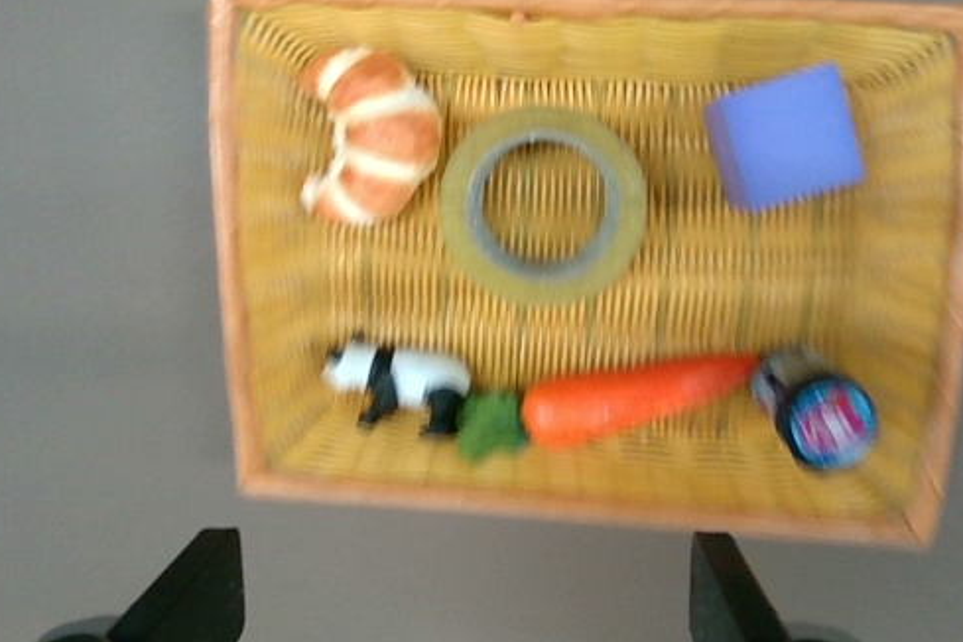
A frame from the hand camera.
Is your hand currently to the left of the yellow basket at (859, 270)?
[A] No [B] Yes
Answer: [B] Yes
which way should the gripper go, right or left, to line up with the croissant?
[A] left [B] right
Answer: [A] left
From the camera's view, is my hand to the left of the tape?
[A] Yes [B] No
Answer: [A] Yes
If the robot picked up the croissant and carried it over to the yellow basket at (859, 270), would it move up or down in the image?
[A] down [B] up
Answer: [A] down
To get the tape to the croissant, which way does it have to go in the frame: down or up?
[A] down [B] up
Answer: [B] up
